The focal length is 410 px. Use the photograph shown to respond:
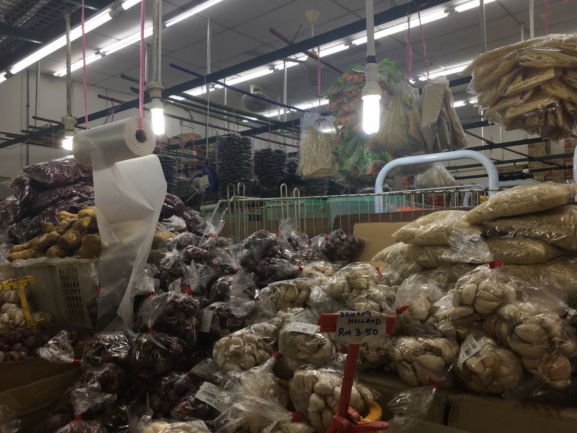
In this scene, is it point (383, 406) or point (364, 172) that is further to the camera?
point (364, 172)

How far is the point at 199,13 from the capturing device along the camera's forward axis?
5.64m

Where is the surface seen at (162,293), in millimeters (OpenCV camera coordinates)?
(-507, 312, 1644)

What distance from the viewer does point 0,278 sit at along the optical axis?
2318 mm

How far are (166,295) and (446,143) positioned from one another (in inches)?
84.7

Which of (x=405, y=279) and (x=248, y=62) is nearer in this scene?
(x=405, y=279)

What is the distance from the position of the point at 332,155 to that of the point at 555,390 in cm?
247

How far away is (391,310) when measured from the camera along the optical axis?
1235 millimetres

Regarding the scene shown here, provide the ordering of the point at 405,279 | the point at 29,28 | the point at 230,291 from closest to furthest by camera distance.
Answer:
the point at 405,279, the point at 230,291, the point at 29,28

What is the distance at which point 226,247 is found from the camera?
2.18 m

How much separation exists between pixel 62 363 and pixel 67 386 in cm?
10

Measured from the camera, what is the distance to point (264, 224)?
3082 millimetres

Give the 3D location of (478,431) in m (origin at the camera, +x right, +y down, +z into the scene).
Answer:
(0.48, 0.54, 1.02)

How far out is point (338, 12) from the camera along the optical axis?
5.55 meters

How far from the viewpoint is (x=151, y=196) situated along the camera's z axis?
1873mm

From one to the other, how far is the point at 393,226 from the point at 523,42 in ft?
3.73

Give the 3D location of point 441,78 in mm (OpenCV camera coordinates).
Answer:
(1056, -950, 2797)

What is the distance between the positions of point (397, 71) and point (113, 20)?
15.5 feet

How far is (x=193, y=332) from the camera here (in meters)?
1.50

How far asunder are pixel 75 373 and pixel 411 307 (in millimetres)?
1379

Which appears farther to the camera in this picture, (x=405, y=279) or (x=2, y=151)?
(x=2, y=151)

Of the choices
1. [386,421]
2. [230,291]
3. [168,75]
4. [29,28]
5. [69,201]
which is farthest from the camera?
[168,75]

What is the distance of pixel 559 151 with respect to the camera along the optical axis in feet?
31.4
